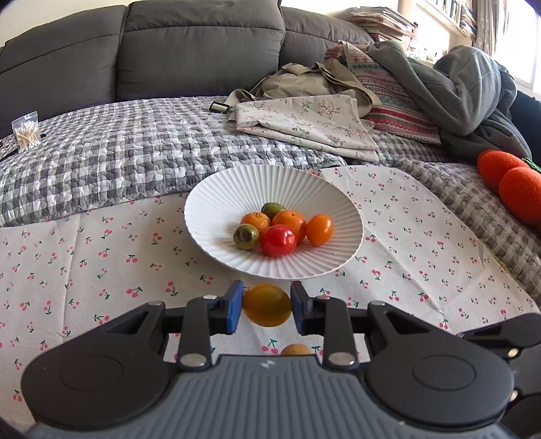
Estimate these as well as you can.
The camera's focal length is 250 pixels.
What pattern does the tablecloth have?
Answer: It is white with small, scattered pinkish-red floral marks.
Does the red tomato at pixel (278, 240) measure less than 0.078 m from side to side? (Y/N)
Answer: Y
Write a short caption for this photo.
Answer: A black robotic gripper holds a small orange tomato in front of a white bowl of colourful tomatoes.
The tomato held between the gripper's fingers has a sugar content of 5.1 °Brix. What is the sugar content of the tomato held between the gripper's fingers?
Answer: The sugar content of the held tomato is 5.1 °Brix.
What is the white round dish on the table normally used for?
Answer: Holding or serving food
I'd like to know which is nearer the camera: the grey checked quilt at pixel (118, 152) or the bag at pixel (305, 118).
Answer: grey checked quilt
